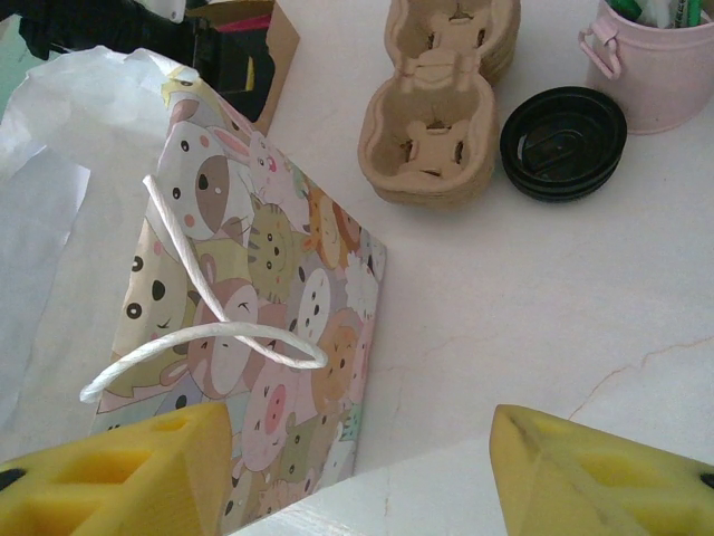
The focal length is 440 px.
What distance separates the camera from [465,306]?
0.375 metres

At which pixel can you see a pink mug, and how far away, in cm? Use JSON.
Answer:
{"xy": [654, 67], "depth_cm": 29.1}

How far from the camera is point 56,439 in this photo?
0.809ft

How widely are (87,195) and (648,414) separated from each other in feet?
1.307

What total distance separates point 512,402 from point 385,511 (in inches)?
5.35

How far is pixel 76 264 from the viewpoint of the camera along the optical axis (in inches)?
10.26

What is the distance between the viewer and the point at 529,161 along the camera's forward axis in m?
0.361

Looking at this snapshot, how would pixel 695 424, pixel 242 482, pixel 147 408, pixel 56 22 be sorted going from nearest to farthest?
1. pixel 147 408
2. pixel 242 482
3. pixel 695 424
4. pixel 56 22

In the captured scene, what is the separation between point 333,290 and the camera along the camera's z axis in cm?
29.4

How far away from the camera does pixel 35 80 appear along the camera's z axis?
0.229 meters

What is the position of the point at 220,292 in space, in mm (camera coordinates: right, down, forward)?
(-58, 10, 190)

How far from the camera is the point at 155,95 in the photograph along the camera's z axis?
0.750ft

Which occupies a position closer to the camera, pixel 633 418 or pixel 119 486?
pixel 119 486

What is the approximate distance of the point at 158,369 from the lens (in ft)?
0.530

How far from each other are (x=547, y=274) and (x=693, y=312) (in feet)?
0.331

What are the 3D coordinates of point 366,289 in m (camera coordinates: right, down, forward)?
(0.009, 0.017, 0.354)

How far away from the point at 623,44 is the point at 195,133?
28.0 centimetres

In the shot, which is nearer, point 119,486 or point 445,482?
point 119,486
